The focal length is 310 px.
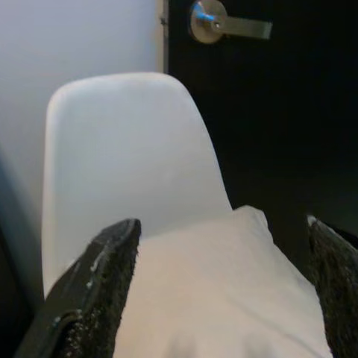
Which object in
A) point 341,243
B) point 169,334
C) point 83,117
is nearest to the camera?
point 341,243

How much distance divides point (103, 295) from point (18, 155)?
63.7cm

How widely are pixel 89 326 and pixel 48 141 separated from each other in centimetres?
43.9

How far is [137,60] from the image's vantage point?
1.954ft

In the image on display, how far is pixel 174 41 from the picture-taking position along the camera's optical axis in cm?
53.2

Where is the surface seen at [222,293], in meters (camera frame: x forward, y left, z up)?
(0.427, -0.061, -0.160)

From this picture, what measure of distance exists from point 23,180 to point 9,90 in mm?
196

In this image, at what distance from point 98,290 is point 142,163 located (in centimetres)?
48.9

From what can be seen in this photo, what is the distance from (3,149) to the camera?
0.612 m

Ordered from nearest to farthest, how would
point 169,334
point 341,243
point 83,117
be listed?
1. point 341,243
2. point 169,334
3. point 83,117

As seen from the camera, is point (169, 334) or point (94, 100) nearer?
point (169, 334)

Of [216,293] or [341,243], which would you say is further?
[216,293]

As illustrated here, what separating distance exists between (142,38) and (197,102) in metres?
0.159

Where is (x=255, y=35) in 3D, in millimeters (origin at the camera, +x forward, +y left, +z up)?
(548, -138, 257)

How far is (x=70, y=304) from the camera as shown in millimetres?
69

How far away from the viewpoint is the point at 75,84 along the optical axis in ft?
1.599

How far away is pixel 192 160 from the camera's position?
0.603 meters

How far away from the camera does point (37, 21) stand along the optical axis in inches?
20.59

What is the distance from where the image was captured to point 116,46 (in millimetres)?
574

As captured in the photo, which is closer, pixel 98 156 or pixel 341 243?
pixel 341 243

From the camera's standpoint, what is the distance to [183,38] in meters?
0.533

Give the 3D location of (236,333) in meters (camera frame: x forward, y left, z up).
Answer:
(0.376, -0.071, -0.191)

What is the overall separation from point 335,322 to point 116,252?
0.065m
